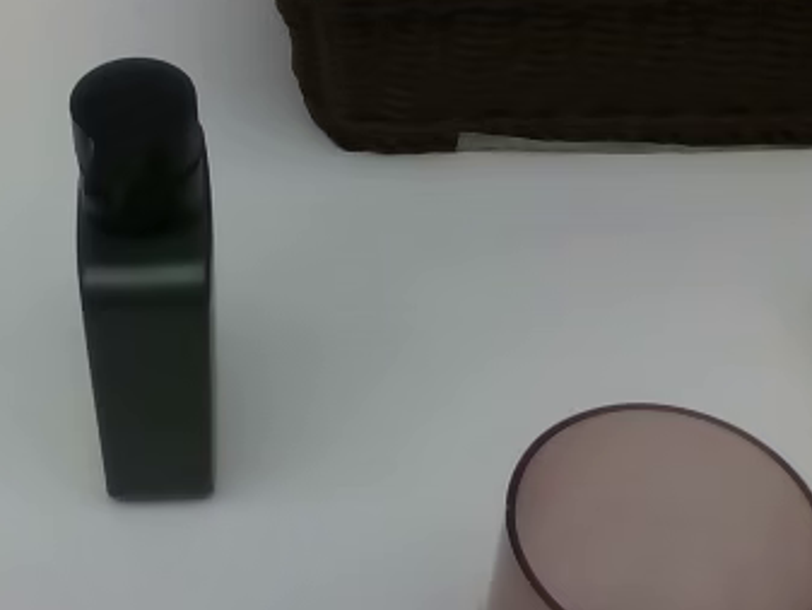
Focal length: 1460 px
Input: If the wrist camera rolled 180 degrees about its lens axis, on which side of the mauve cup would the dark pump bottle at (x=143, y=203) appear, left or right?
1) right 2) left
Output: 1
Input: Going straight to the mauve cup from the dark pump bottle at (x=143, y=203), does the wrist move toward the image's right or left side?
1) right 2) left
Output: 1
